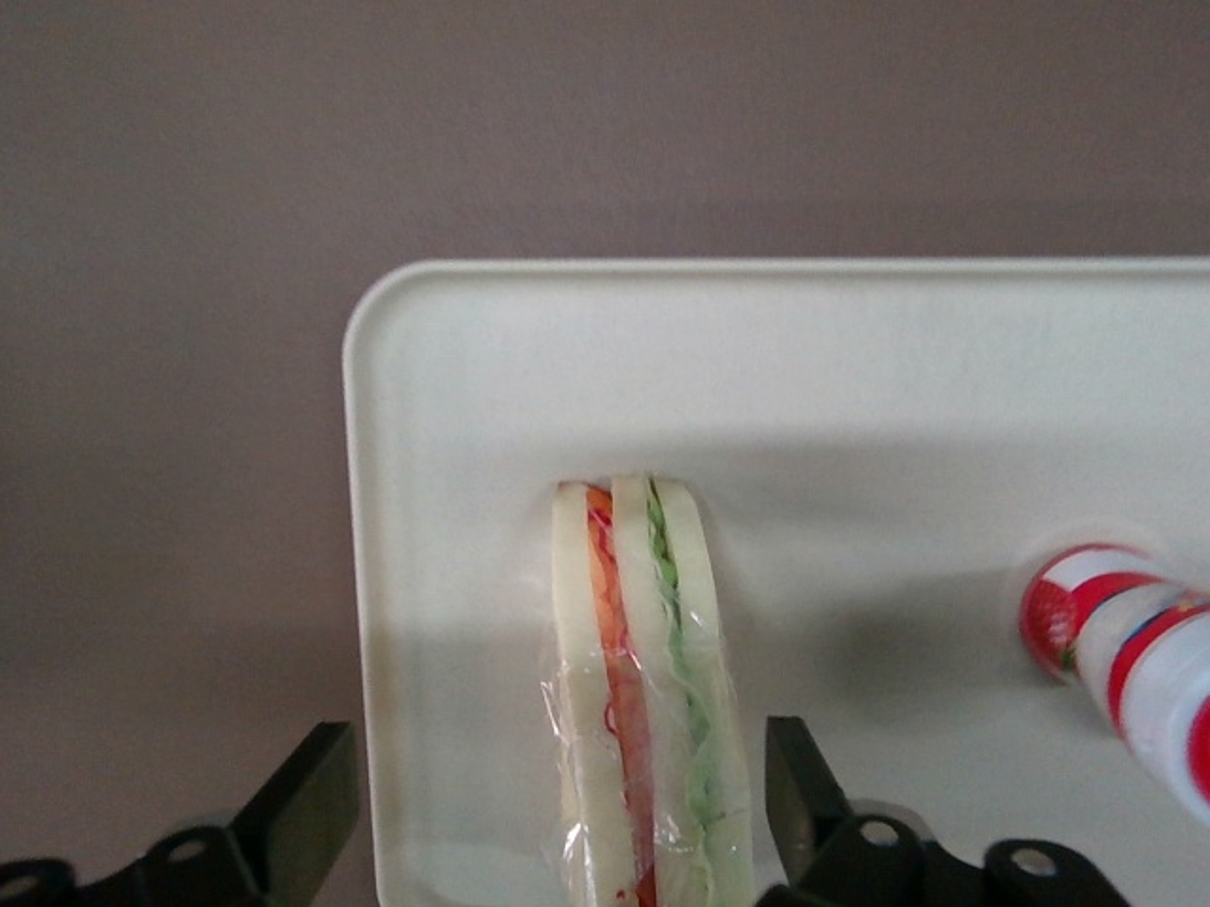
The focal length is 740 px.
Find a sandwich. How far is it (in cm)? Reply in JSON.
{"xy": [656, 794], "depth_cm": 18.9}
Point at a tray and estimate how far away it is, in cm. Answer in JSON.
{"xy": [893, 433], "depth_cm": 23.4}
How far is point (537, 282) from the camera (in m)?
0.234
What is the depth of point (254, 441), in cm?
25.5
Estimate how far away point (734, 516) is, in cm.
24.3
